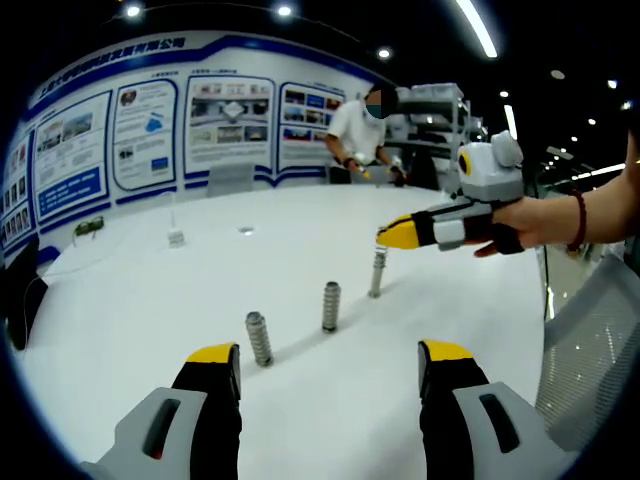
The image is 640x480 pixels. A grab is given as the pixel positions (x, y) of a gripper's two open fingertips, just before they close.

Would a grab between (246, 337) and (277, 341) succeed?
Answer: Yes

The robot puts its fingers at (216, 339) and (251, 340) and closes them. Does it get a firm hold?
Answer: No

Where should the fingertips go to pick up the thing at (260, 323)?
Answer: [[238, 346], [281, 338]]

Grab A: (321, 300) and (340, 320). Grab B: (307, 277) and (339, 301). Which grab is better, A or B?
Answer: A

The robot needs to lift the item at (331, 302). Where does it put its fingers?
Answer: [[321, 301], [341, 318]]

